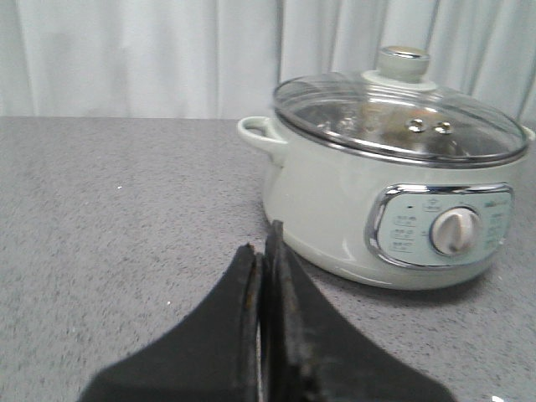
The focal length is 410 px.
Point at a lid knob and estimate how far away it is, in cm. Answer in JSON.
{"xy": [400, 63], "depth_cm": 36.9}
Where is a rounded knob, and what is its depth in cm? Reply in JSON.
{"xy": [455, 232], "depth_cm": 31.2}
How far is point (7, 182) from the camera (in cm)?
50.8
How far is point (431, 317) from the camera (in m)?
0.35
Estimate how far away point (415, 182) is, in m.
0.31
